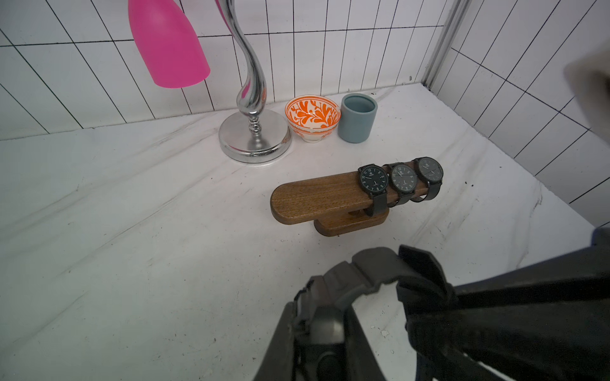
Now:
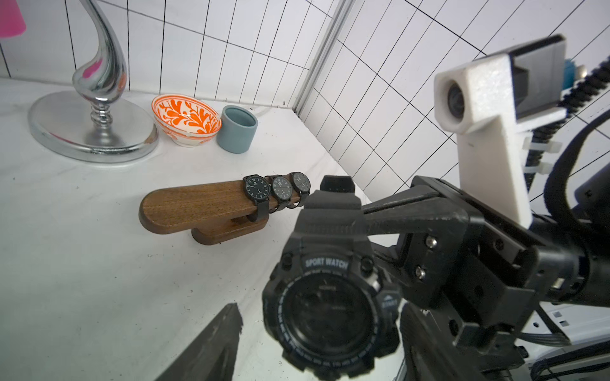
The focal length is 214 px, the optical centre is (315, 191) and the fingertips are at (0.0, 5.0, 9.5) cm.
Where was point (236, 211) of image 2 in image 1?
[351, 205]
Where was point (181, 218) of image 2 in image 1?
[300, 211]
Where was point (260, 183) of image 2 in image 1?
[376, 173]
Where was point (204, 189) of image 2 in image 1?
[320, 182]
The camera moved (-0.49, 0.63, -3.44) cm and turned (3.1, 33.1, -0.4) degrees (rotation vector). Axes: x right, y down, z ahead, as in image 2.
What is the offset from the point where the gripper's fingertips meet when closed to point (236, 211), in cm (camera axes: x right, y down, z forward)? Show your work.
In image 1: (351, 205)
Lens distortion: small
Without the rotation = (351, 205) rotated by (-3.1, -33.1, 0.4) degrees = (221, 218)
Parallax in x = 221 − 236 = -15 px
Pixels from centre = 221 − 315 = -94 px
Depth = (focal length × move right − pixels from centre × move ahead) ÷ parallax = (214 × (-0.49) − (-94) × (-3.44)) ÷ (-15) = (-104.86 − 323.36) ÷ (-15) = -428.22 ÷ (-15) = 28.5 cm
Right of the camera ≈ -10.5 cm
Down from the camera ≈ 2.5 cm
Offset = (right, down, depth) − fingertips = (-10.5, 2.5, 28.5) − (0.0, 5.0, 9.5) = (-10.5, -2.5, 19.0) cm
Would the fingertips close on that exact spot? no
